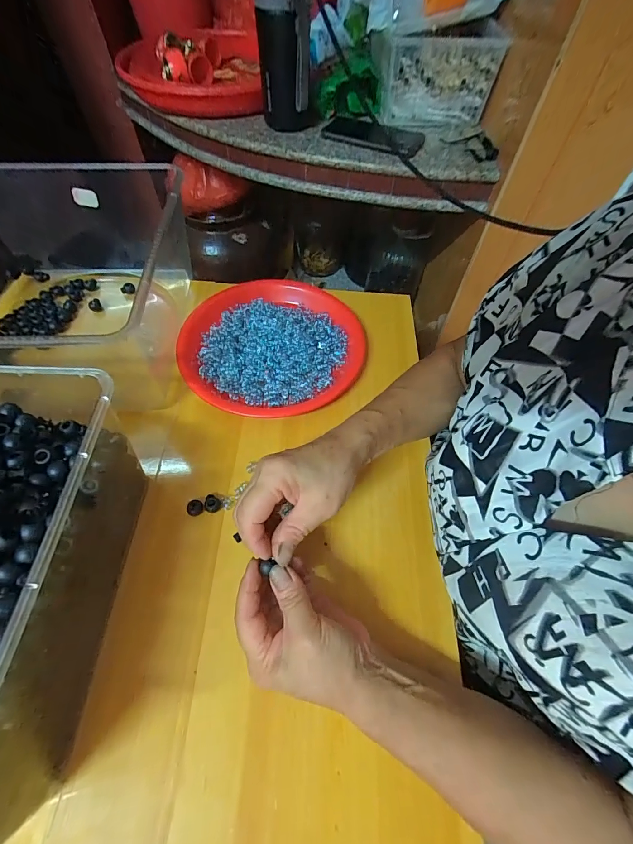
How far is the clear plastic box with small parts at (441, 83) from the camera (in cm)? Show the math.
Edges: (371, 48), (508, 48)
True size ~ 24.1 cm
Apparent size = 508 - 371 = 137 px
Focal length ~ 360 px
Distance from the camera = focal length * true size / apparent size = 360 * 24.1 / 137 = 63.3 cm
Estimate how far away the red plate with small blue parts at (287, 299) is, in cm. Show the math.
Edges: (175, 349), (367, 349)
True size ~ 24.7 cm
Apparent size = 367 - 175 = 192 px
Distance from the camera = focal length * true size / apparent size = 360 * 24.7 / 192 = 46.3 cm
